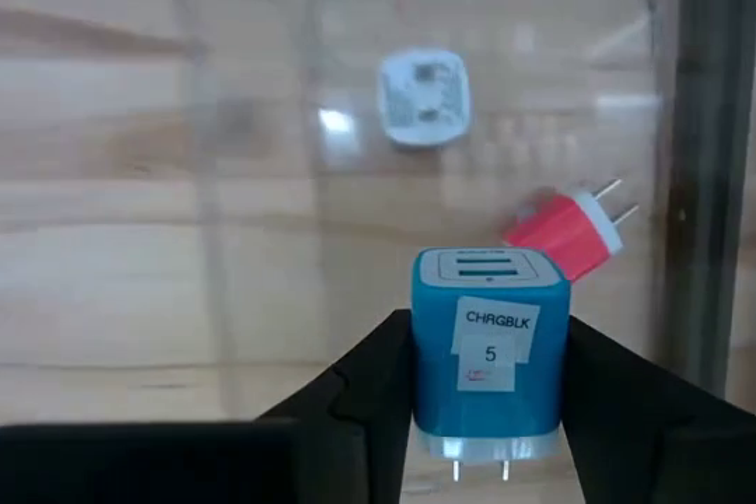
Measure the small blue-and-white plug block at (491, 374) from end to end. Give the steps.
True span ≈ 4.4 cm
Opposite edges: (491, 248), (491, 461)
Span in the image = 461 - 248 = 213 px
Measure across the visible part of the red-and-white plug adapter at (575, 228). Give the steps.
True span ≈ 3.0 cm
Opposite edges: (553, 197), (600, 263)
Span in the image = √((600 - 553)² + (263 - 197)²) = 81 px
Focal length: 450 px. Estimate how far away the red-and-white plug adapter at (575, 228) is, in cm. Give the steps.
Distance = focal length · true span / span in the image = 450 · 3.0 / 81 = 16.7 cm
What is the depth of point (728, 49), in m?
0.19
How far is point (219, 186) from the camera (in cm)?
18.3
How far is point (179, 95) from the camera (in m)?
0.18
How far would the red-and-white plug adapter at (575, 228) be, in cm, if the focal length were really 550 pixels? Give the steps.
Distance = focal length · true span / span in the image = 550 · 3.0 / 81 = 20.4 cm
